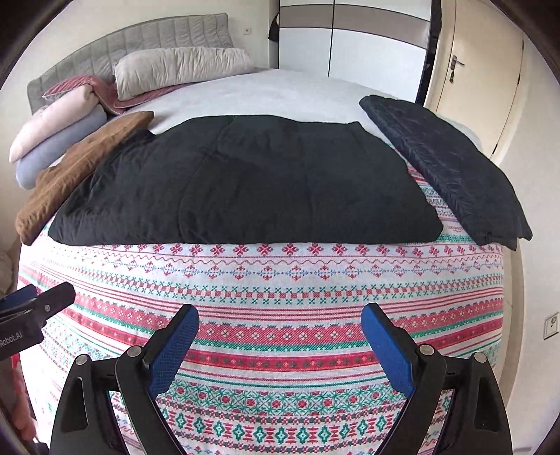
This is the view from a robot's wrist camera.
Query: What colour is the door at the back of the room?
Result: Cream or off-white
Query: depth check: the spot at [327, 347] beyond the folded dark quilted garment at [445, 165]? Return JSON.
Result: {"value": false}
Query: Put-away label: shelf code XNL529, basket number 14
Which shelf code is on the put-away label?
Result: The shelf code on the label is XNL529.
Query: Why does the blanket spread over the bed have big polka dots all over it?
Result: It has patterned stripes, not polka dots.
Query: Compute the depth of the spot at [231, 193] in camera coordinates. Answer in m. Return JSON.
Result: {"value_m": 0.257}
Query: What depth would a depth sensor at the camera report for the spot at [446, 299]? Answer in m. Return JSON.
Result: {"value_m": 0.198}
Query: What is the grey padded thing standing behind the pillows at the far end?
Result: It is the upholstered headboard of the bed.
